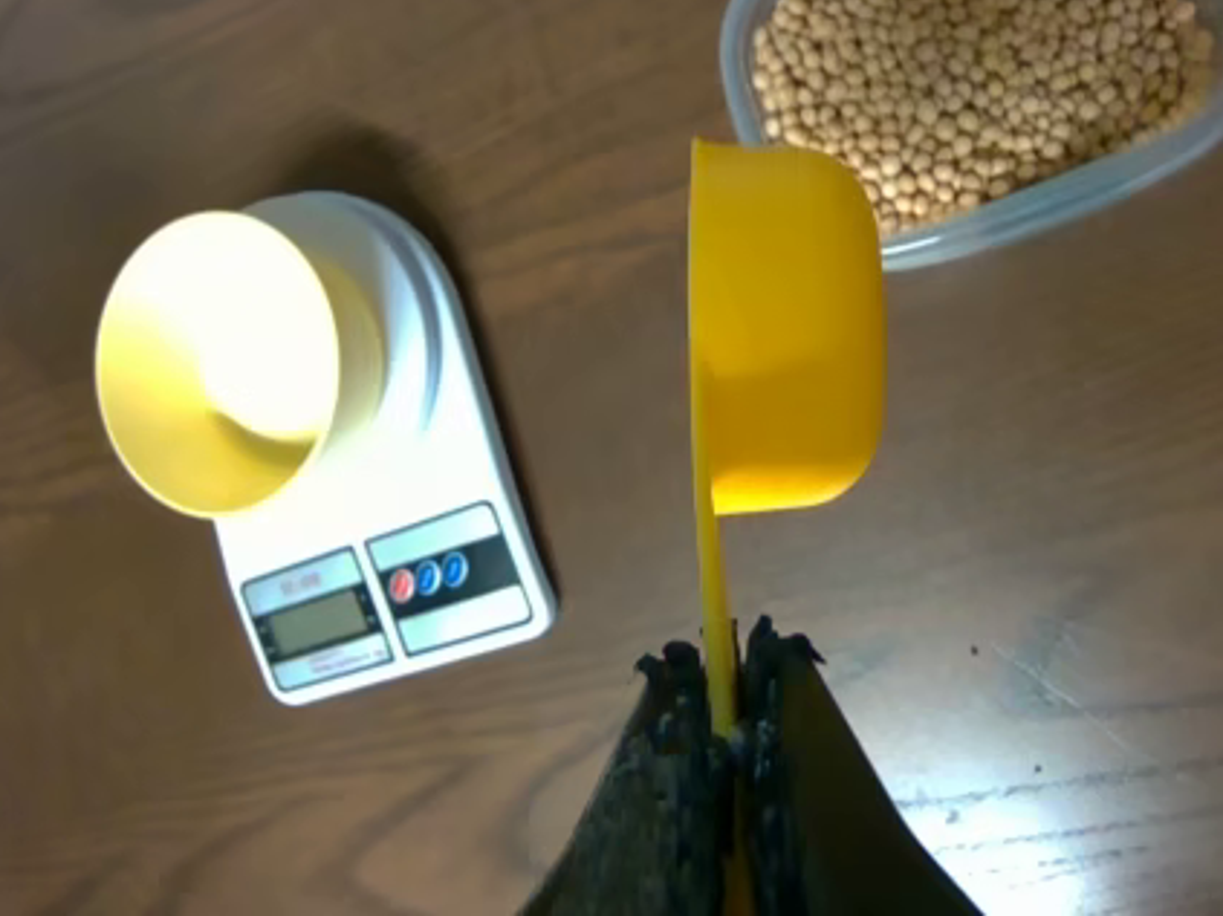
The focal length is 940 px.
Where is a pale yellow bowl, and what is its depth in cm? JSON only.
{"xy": [235, 333], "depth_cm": 40.6}
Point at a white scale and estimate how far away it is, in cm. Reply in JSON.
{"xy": [383, 564], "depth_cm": 41.3}
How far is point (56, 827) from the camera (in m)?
0.499
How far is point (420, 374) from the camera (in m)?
0.392
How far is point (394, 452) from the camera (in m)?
0.398
